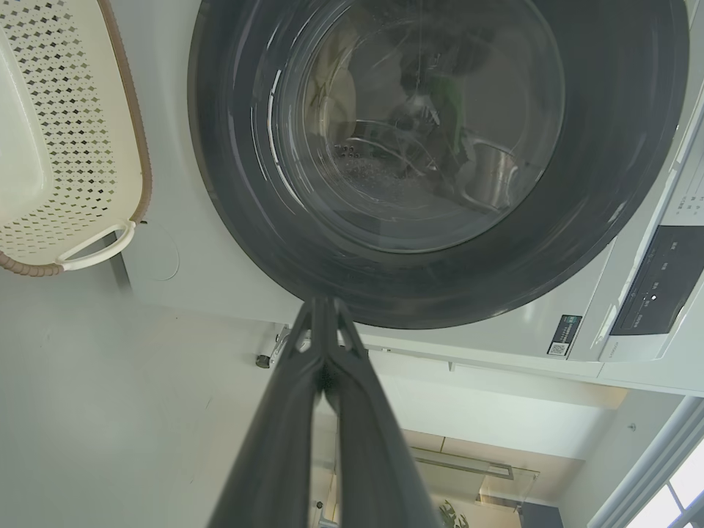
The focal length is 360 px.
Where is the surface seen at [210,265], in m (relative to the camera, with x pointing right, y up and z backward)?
(-0.209, -0.003, -0.514)

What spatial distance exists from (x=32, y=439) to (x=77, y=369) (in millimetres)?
112

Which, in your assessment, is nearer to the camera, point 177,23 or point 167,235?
point 177,23

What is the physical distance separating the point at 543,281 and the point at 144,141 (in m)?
0.490

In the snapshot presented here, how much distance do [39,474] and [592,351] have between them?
809mm

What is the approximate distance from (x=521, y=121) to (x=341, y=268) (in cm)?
26.3

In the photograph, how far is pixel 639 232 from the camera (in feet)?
1.358

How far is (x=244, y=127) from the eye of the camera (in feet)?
1.313

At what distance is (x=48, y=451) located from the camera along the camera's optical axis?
1.628 ft

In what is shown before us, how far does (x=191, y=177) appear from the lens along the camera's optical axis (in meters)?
0.450

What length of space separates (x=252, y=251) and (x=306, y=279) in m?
0.078

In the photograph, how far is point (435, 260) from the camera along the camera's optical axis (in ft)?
1.463

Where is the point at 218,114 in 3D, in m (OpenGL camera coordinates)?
(-0.147, 0.165, -0.379)

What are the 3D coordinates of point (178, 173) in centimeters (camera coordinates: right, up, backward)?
(-22.8, 11.9, -44.9)

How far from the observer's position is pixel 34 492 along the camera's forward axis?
0.473 meters

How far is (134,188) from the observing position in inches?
16.52

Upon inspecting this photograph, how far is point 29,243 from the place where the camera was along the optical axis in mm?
333

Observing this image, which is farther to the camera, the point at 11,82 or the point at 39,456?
the point at 39,456

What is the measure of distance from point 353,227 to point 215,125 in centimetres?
20.8

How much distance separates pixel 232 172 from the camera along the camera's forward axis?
40.8 centimetres
